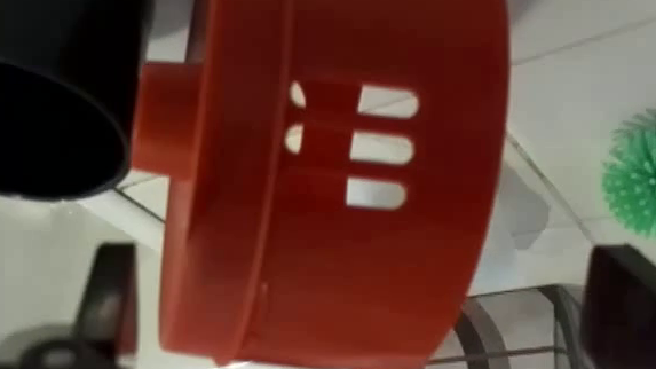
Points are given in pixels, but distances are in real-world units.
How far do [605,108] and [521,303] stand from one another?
149 millimetres

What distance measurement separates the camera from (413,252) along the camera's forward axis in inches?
7.11

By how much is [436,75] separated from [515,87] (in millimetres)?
137

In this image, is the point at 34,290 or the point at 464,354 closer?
the point at 464,354

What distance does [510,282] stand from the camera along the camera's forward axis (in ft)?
1.421

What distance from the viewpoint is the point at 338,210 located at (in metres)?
0.176

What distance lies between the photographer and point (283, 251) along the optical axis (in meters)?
0.177

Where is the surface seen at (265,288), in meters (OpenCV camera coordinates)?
(-0.014, 0.022, 0.179)

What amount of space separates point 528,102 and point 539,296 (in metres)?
0.150

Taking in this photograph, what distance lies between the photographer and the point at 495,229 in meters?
0.377

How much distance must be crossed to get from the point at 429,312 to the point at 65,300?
25.25 inches

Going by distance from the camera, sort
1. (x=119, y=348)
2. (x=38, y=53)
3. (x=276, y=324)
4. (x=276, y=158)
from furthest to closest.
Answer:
(x=38, y=53), (x=276, y=324), (x=276, y=158), (x=119, y=348)

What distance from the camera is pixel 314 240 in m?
0.177

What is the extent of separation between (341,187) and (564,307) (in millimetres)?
280

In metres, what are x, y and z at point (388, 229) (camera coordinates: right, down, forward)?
(0.012, 0.009, 0.179)

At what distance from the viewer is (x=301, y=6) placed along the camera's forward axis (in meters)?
0.170

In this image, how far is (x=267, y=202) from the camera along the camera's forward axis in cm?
16.7

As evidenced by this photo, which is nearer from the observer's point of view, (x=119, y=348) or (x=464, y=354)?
(x=119, y=348)

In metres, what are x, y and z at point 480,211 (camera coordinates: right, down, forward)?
(0.031, 0.005, 0.179)

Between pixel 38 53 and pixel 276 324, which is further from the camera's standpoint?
pixel 38 53

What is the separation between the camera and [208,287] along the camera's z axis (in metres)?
0.175

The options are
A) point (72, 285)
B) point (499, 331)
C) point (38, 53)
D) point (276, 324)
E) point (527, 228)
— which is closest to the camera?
point (276, 324)

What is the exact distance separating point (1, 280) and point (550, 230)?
1.828 feet
